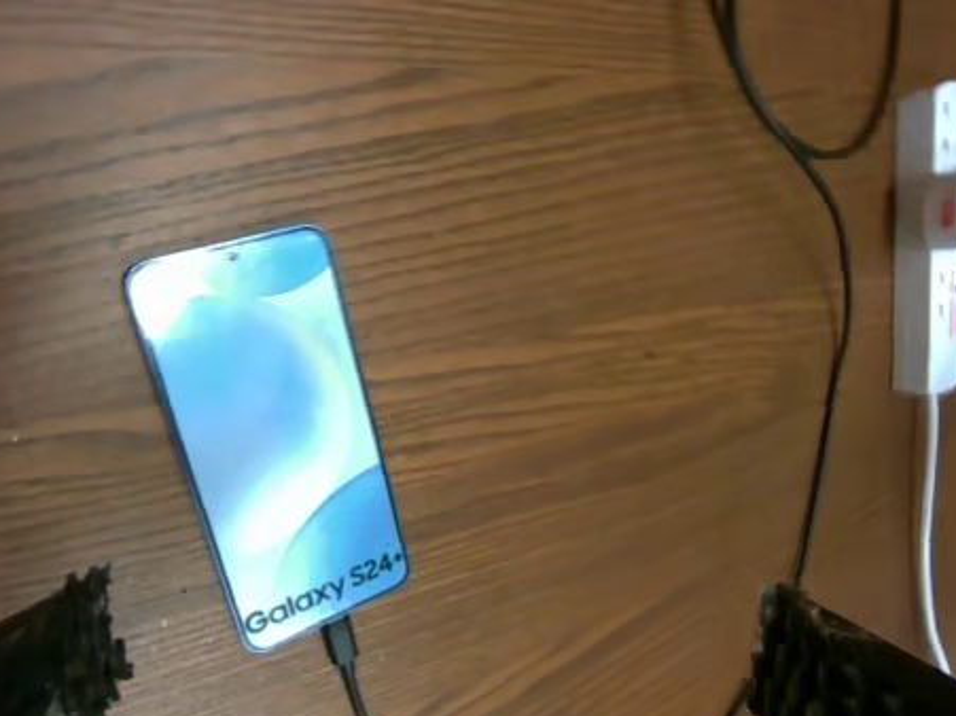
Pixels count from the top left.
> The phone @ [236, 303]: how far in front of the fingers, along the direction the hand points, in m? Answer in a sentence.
Along the gripper's pointing direction, the phone @ [236, 303] lies ahead of the fingertips by 0.169 m.
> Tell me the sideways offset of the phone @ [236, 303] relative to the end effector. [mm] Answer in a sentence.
The lateral shift required before the jaws line up with the phone @ [236, 303] is 75 mm to the left.
